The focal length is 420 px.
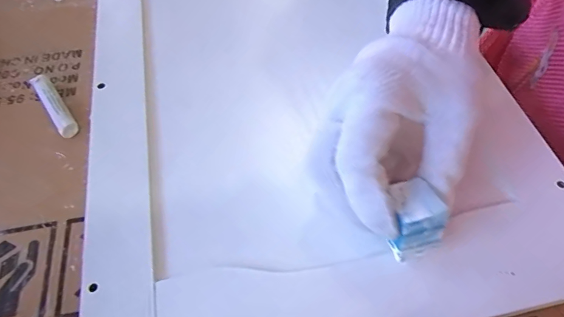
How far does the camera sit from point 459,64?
227 millimetres

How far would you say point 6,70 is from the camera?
35.0 centimetres

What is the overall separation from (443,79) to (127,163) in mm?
205

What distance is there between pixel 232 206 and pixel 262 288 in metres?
0.065

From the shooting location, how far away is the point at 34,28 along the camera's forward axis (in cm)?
37.8

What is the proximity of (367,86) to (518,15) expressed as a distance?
16.1 centimetres

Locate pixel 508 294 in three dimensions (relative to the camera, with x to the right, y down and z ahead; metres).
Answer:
(0.120, 0.072, 0.224)

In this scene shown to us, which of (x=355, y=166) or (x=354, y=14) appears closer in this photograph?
(x=355, y=166)

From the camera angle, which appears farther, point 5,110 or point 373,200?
point 5,110

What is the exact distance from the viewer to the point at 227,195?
28.6 cm

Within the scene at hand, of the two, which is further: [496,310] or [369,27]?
[369,27]

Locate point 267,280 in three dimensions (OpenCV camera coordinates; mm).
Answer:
(-8, 67, 233)

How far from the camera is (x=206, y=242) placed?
0.823 ft

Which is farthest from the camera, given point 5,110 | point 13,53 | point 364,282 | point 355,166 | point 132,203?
point 13,53

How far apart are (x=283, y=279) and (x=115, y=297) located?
0.301 ft

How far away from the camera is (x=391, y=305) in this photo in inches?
8.78

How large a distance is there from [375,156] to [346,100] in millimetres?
35

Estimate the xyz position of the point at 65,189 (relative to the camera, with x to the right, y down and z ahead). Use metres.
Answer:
(-0.145, 0.021, 0.284)

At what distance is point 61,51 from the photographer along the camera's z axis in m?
0.364

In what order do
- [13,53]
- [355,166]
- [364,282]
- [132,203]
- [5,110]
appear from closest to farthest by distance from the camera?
[355,166]
[364,282]
[132,203]
[5,110]
[13,53]

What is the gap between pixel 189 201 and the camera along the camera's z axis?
10.80 inches

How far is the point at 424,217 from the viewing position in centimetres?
21.0

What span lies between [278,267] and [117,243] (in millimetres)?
95
